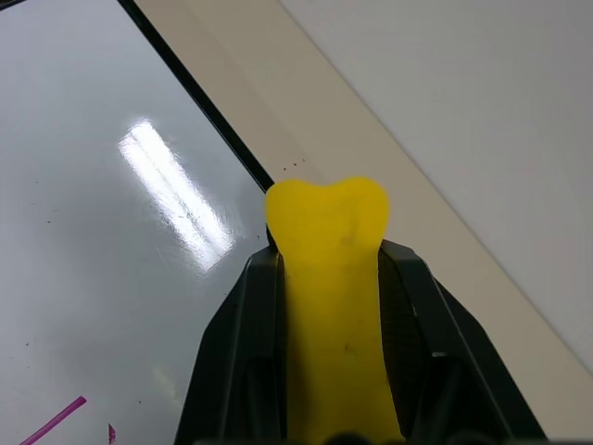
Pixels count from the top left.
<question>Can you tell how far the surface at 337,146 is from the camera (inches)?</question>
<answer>5.2 in</answer>
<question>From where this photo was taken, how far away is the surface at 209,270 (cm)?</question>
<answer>11.5 cm</answer>
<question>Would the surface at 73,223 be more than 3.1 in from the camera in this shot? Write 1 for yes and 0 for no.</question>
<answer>1</answer>
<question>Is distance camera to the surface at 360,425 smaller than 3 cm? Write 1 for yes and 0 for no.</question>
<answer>0</answer>
